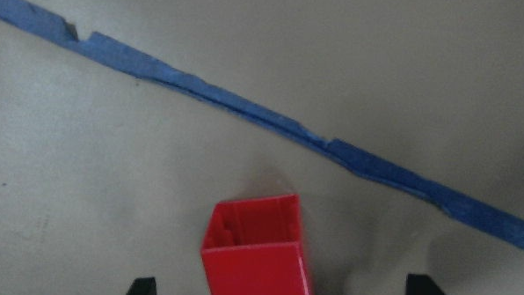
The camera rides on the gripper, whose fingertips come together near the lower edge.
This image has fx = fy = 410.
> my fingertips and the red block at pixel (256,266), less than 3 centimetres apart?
nope
